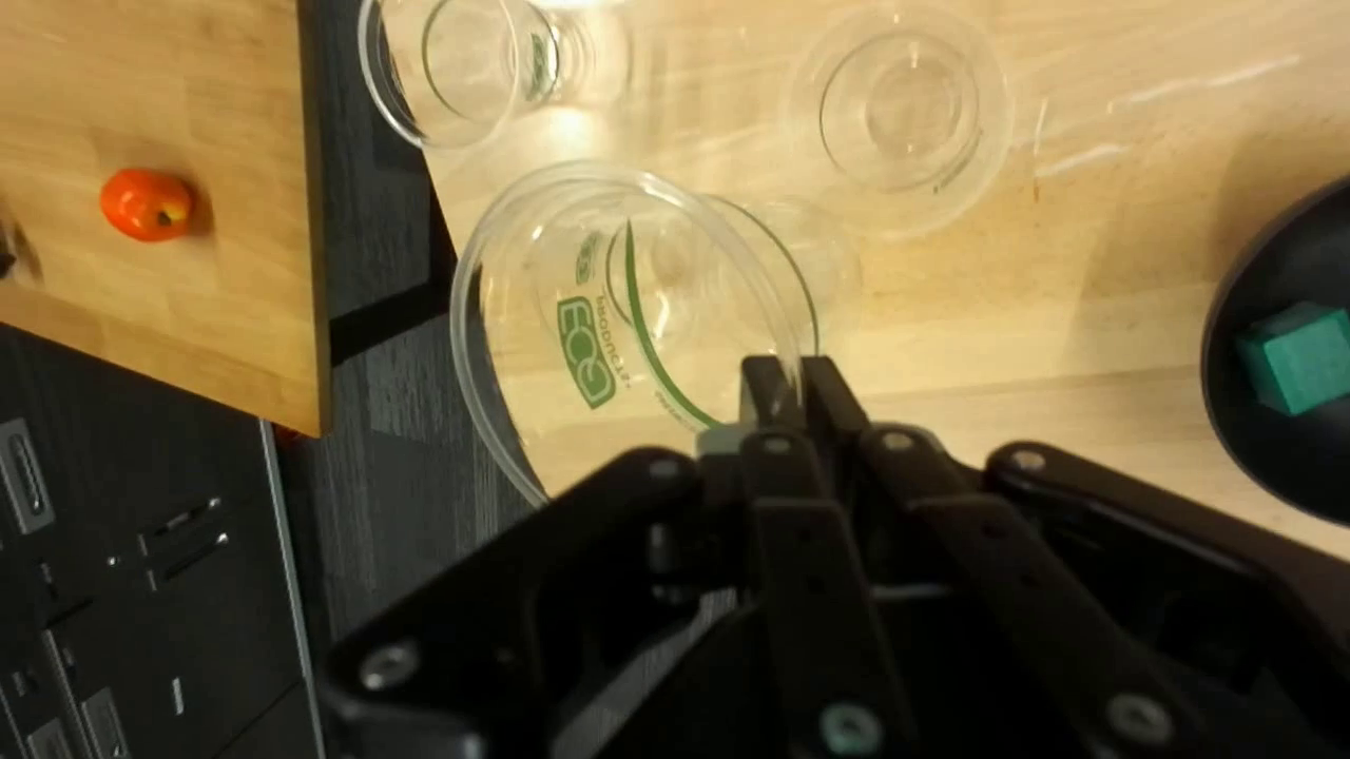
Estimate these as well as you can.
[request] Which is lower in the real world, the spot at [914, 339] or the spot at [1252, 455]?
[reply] the spot at [914, 339]
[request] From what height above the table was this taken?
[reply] 45.9 cm
